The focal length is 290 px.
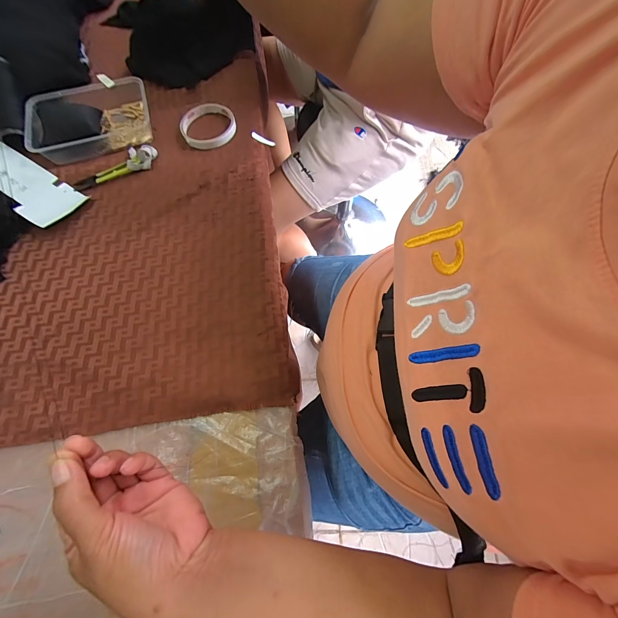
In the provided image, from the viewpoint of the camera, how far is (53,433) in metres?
0.310

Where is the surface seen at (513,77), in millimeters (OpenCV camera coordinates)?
(116, -132, 164)

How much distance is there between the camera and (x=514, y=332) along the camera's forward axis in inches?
5.81

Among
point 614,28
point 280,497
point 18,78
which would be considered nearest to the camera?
point 614,28

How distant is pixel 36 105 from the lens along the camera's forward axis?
44.2 centimetres

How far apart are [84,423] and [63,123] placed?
1.407 ft

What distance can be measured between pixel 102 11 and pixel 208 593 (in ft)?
3.342

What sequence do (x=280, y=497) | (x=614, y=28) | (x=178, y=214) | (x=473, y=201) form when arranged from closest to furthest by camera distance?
1. (x=614, y=28)
2. (x=473, y=201)
3. (x=280, y=497)
4. (x=178, y=214)

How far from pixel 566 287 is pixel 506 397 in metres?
0.059

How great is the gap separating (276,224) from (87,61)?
1.531ft

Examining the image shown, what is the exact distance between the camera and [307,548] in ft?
0.677

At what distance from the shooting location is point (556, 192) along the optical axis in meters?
0.146

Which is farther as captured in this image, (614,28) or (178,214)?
(178,214)

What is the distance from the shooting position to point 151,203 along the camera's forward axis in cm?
41.0

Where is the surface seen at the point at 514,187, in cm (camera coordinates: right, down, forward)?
(11.4, -6.8, 16.1)

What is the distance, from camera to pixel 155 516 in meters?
0.200

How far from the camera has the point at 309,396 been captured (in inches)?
37.81

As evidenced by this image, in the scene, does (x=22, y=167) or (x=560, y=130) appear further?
(x=22, y=167)

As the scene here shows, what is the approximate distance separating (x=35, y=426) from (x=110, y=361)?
9.5 cm

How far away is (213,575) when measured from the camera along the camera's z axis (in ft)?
0.574

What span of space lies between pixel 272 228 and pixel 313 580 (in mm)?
364

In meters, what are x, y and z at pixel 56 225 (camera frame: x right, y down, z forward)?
(-0.349, -0.115, 0.400)

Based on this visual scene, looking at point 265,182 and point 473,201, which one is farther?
point 265,182
